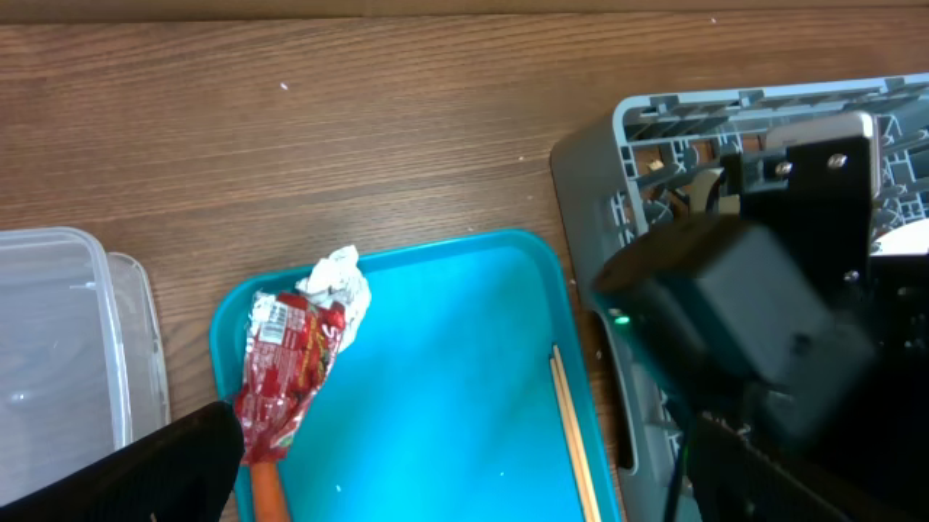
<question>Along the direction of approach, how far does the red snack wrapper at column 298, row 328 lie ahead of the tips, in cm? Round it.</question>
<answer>23 cm more.</answer>
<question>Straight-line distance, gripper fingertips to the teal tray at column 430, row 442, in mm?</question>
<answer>334 mm away.</answer>
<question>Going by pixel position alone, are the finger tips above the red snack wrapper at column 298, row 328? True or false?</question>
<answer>False.</answer>
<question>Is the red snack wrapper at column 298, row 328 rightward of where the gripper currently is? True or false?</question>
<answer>false</answer>
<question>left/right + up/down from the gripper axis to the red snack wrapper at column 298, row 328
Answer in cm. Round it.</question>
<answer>You'd move 13 cm to the left and 13 cm down.</answer>
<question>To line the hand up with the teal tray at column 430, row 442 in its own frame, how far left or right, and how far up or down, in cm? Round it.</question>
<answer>The alignment correction needed for the teal tray at column 430, row 442 in the gripper's frame is 3 cm to the left and 25 cm down.</answer>
